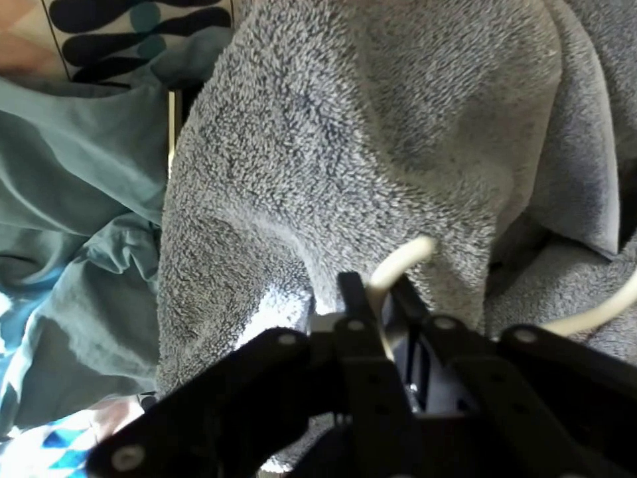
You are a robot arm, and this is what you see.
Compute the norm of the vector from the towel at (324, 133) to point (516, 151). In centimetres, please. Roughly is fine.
about 11cm

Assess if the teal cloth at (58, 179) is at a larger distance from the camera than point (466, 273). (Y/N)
Y

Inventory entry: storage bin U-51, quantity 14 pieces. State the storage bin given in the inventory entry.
Bin U-51

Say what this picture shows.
A black gripper is over a rumpled grey towel with a pale cord-like object near its jaws, beside a bunched teal cloth and some patterned material.

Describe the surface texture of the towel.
It has a fluffy, looped terry texture with lighter and darker flecks.

